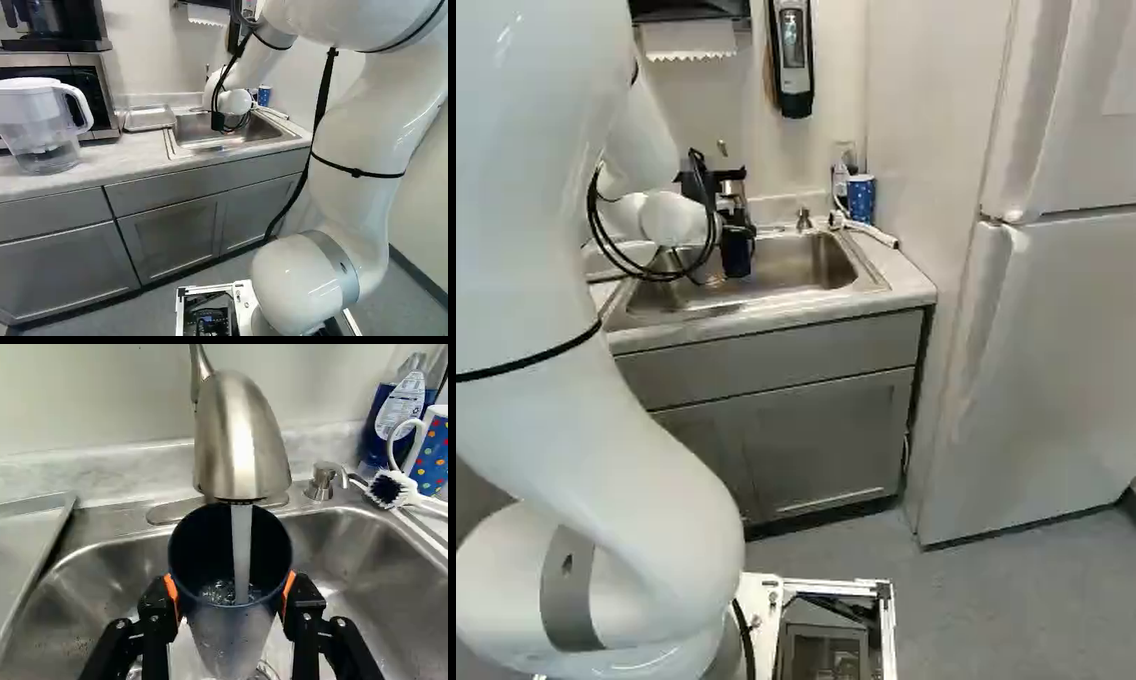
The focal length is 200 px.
Query: Quick one: depth of the small metal soap pump at (321, 481)? Answer in millimeters. Leave out the unit.
Result: 361
Query: Find the depth of the stainless steel sink at (372, 572). Answer in millimeters. Leave out the unit.
Result: 346
Query: How far does the curved brushed-metal faucet at (242, 439) lie from the point of view of this shot? Answer in millimeters. Leave out the unit.
Result: 98
Query: Can you measure the curved brushed-metal faucet at (242, 439) to the stainless steel sink at (372, 572)? Answer in millimeters. Leave out the unit.
Result: 389
Query: Could you estimate how far the spot at pixel (84, 574) is from the camera? Answer in millimeters. Leave out the unit.
Result: 300
Query: For this image, determine the depth of the spot at pixel (34, 489). Answer in millimeters. Leave out the unit.
Result: 367
